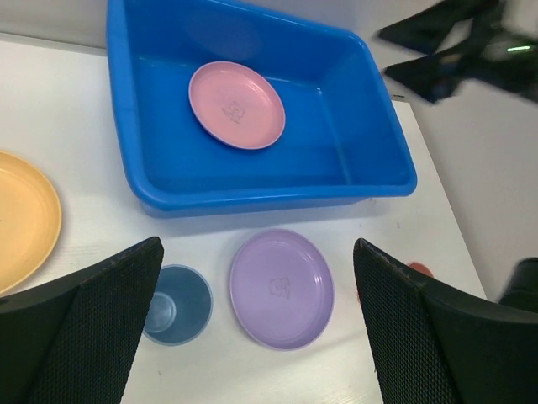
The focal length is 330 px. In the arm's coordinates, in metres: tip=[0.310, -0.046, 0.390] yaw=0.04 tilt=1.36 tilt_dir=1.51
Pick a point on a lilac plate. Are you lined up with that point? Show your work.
Lilac plate: pixel (281, 281)
Where the gripper would land if lowered vertically: (143, 322)
Offset right in the image ≈ 0.215 m
Offset up in the image ≈ 0.081 m
Image right, in the arm's axes = (cos(yaw), sin(yaw)) = (cos(0.04), sin(0.04)) = (0.999, 0.040)
Image up, in the arm's axes = (-sin(yaw), cos(yaw)) = (-0.040, 0.999)
Move = offset right × image right + offset up × image up = 0.215 × (0.999, 0.040) + 0.081 × (-0.040, 0.999) = (0.212, 0.090) m
New position = tip + move = (0.310, -0.046) + (0.212, 0.090) = (0.522, 0.044) m
Length of the move = √(0.212² + 0.090²) = 0.230 m
Lined up (within 0.02 m)? 0.230 ≥ 0.02, so no
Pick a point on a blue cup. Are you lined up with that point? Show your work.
Blue cup: pixel (181, 302)
Where the gripper would land if lowered vertically: (143, 322)
Offset right in the image ≈ 0.041 m
Offset up in the image ≈ 0.026 m
Image right, in the arm's axes = (cos(yaw), sin(yaw)) = (cos(0.04), sin(0.04)) = (0.999, 0.040)
Image up, in the arm's axes = (-sin(yaw), cos(yaw)) = (-0.040, 0.999)
Move = offset right × image right + offset up × image up = 0.041 × (0.999, 0.040) + 0.026 × (-0.040, 0.999) = (0.040, 0.028) m
New position = tip + move = (0.310, -0.046) + (0.040, 0.028) = (0.350, -0.018) m
Length of the move = √(0.040² + 0.028²) = 0.049 m
Lined up (within 0.02 m)? 0.049 ≥ 0.02, so no
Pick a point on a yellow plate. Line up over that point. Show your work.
Yellow plate: pixel (30, 210)
Where the gripper would land if lowered vertically: (143, 322)
Offset right in the image ≈ -0.169 m
Offset up in the image ≈ 0.131 m
Image right, in the arm's axes = (cos(yaw), sin(yaw)) = (cos(0.04), sin(0.04)) = (0.999, 0.040)
Image up, in the arm's axes = (-sin(yaw), cos(yaw)) = (-0.040, 0.999)
Move = offset right × image right + offset up × image up = -0.169 × (0.999, 0.040) + 0.131 × (-0.040, 0.999) = (-0.174, 0.124) m
New position = tip + move = (0.310, -0.046) + (-0.174, 0.124) = (0.136, 0.078) m
Length of the move = √((-0.174)² + 0.124²) = 0.214 m
Already lined up (within 0.02 m)? 0.214 ≥ 0.02, so no
